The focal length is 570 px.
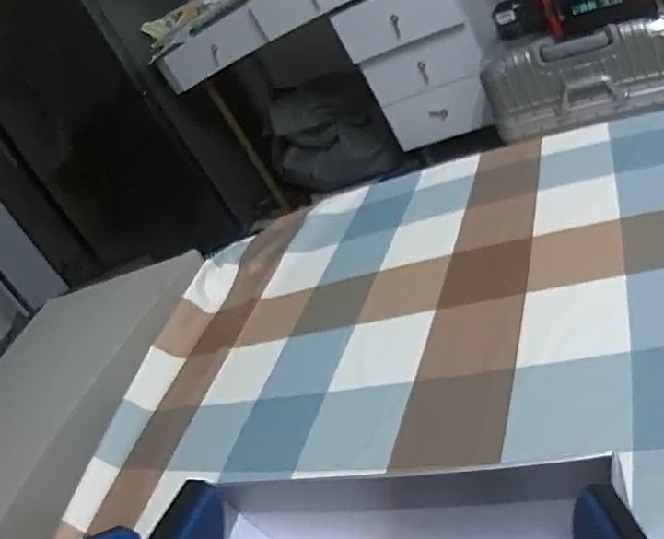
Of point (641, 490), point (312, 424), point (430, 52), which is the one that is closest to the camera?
point (641, 490)

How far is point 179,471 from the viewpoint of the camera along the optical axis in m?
0.379

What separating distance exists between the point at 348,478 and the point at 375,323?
19.9 centimetres

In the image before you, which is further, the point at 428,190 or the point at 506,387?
the point at 428,190

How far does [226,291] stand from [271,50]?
169.9cm

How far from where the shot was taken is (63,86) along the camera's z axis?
189.2 centimetres

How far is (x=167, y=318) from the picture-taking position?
0.543 metres

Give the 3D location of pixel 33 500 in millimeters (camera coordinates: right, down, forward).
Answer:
(-255, 181, 398)

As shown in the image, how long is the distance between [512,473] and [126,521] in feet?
1.007

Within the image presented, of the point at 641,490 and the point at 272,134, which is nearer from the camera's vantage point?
the point at 641,490

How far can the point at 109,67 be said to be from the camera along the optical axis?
175.8 cm

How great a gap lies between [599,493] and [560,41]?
47.41 inches

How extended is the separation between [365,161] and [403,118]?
234 millimetres

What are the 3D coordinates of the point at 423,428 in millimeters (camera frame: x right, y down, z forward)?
(49, 86, 295)

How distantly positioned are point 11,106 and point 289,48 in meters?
1.207

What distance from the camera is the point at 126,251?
94.46 inches

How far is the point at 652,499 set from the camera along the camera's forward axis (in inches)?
7.51

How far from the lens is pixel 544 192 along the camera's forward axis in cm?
42.4

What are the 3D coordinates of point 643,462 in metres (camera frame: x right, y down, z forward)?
(0.133, 0.081, 0.207)

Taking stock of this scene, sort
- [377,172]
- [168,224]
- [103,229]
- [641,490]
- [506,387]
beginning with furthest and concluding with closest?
[103,229] > [168,224] > [377,172] > [506,387] > [641,490]

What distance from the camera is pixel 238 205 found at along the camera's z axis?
2037 mm

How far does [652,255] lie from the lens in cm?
30.5

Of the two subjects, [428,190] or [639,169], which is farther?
[428,190]
